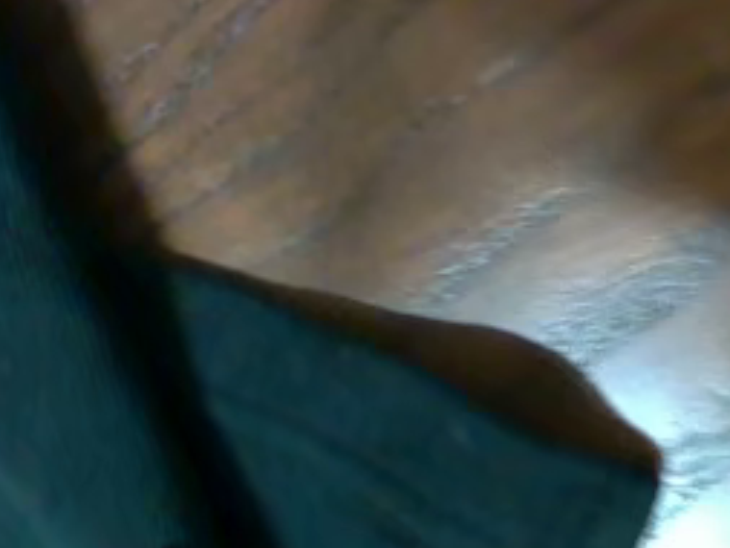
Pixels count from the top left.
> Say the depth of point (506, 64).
10.5 centimetres
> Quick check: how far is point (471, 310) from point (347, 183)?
2.2 centimetres
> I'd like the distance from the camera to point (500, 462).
11.9 centimetres
